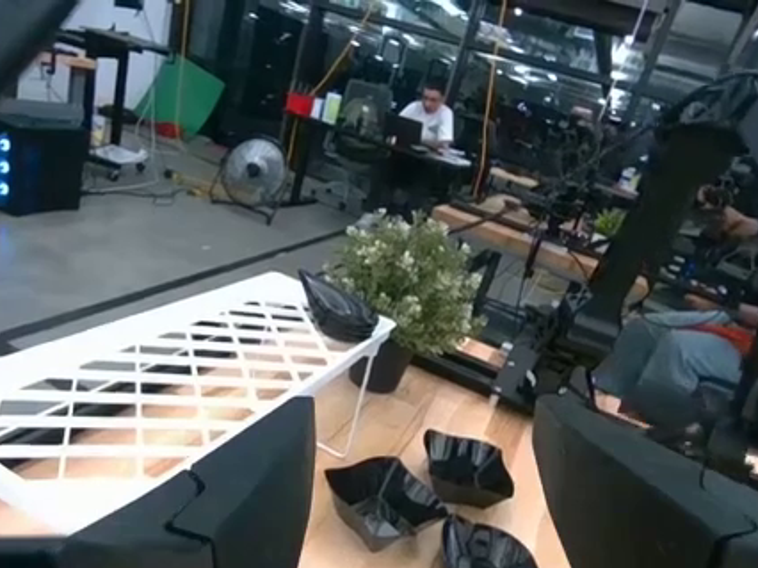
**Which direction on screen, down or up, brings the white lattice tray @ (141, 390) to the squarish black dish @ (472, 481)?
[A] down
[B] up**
[A] down

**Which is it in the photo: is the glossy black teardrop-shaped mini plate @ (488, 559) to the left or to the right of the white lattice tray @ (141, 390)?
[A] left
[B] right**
[B] right

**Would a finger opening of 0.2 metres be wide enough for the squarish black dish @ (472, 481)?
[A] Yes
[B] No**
[A] Yes

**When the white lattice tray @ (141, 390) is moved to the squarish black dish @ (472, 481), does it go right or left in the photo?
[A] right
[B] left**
[A] right

